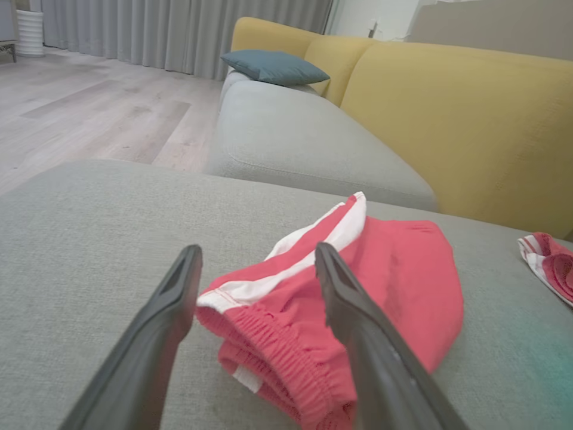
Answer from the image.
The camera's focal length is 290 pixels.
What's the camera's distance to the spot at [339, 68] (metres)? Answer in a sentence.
Measured from the camera, the spot at [339, 68] is 1.689 metres away.

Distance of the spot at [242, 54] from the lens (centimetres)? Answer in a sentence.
The camera sees the spot at [242, 54] at a depth of 171.2 centimetres.

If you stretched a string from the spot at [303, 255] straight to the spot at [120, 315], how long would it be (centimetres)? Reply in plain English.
Straight-line distance, the spot at [303, 255] to the spot at [120, 315]: 15.4 centimetres.

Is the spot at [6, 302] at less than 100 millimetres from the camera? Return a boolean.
False

